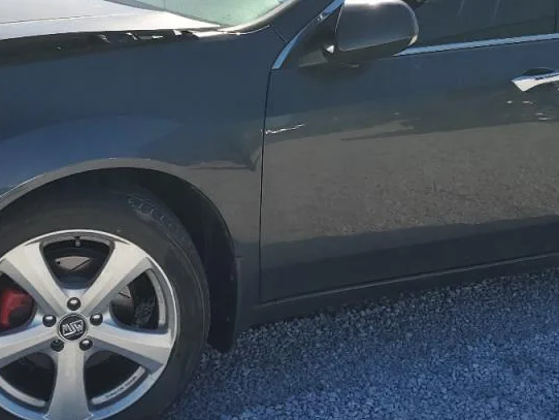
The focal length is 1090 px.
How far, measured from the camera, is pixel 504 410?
371 centimetres

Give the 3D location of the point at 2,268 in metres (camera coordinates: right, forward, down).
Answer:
(-0.75, 2.97, 0.16)

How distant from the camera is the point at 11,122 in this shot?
2907 millimetres

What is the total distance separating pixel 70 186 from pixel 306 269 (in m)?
0.89

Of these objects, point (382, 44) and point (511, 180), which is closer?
point (382, 44)

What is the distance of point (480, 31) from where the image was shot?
152 inches

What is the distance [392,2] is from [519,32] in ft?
2.55

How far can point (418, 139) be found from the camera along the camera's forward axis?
3643 millimetres

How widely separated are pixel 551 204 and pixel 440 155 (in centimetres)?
64

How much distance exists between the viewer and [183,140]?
124 inches

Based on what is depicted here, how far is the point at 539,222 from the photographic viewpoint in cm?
413

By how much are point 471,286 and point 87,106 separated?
2.26 m

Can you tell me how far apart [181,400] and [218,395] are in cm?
14

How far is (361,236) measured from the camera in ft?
12.0

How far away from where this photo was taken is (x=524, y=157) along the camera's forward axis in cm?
396

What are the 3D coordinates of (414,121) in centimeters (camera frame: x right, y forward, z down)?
(45, 361, -30)

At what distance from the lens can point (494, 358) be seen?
4.05 metres

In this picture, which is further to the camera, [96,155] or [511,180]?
[511,180]

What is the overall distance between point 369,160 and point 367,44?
16.1 inches

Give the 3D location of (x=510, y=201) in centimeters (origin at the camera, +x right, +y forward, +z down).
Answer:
(84, 400, -3)

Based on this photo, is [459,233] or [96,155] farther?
[459,233]
